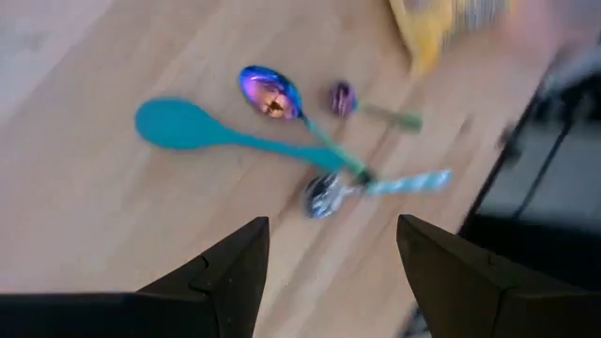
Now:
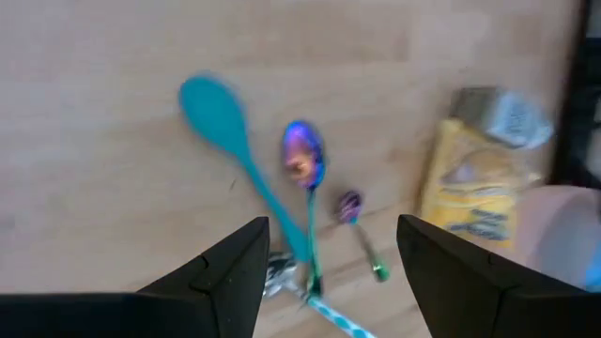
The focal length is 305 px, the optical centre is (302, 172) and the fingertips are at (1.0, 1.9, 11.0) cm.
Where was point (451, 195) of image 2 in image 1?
[426, 14]
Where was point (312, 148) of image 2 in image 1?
[272, 82]
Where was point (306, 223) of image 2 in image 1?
[319, 140]
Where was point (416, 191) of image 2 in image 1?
[393, 33]
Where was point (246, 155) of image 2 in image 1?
[229, 134]
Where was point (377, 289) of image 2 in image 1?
[420, 140]
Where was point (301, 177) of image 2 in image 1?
[284, 111]
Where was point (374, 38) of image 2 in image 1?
out of view
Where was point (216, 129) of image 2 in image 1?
[189, 134]
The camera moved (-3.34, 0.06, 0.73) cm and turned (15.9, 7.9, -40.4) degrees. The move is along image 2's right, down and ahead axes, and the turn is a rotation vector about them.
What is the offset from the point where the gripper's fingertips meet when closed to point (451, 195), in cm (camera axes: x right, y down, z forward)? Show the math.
In image 1: (426, 14)
Lens distortion: small
Without the rotation = (426, 14) rotated by (-15.9, -7.9, 40.4) degrees = (413, 198)
Parallax in x = 413 - 451 = -38 px
Pixels from centre = 413 - 302 = 111 px
Depth = (focal length * move right - pixels from centre * move ahead) / parallax = (305 * (-3.34) - 111 * 0.73) / (-38) = (-1018.7 - 81.03) / (-38) = -1099.73 / (-38) = 28.9 cm
Right of the camera = (x - centre x) * depth / focal length = (451 - 302) * 28.9 / 305 = 14.1 cm
Down from the camera = (y - centre y) * depth / focal length = (195 - 172) * 28.9 / 305 = 2.2 cm
From the fingertips = (right, down, depth) - fingertips = (14.1, 2.2, 28.9) - (1.0, 1.9, 11.0) = (13.1, 0.3, 17.9) cm
Would closing now pinch that exact spot? no
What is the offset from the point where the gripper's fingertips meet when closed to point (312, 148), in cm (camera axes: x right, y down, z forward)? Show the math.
In image 1: (272, 82)
Lens distortion: small
Without the rotation = (272, 82) rotated by (-15.9, -7.9, 40.4) degrees = (270, 150)
Parallax in x = 270 - 312 = -42 px
Pixels from centre = 270 - 302 = -32 px
Depth = (focal length * move right - pixels from centre * move ahead) / parallax = (305 * (-3.34) - (-32) * 0.73) / (-42) = (-1018.7 - (-23.36)) / (-42) = -995.34 / (-42) = 23.7 cm
Right of the camera = (x - centre x) * depth / focal length = (312 - 302) * 23.7 / 305 = 0.8 cm
Down from the camera = (y - centre y) * depth / focal length = (148 - 172) * 23.7 / 305 = -1.9 cm
From the fingertips = (right, down, depth) - fingertips = (0.8, -1.9, 23.7) - (1.0, 1.9, 11.0) = (-0.2, -3.8, 12.7) cm
Would closing now pinch that exact spot? no
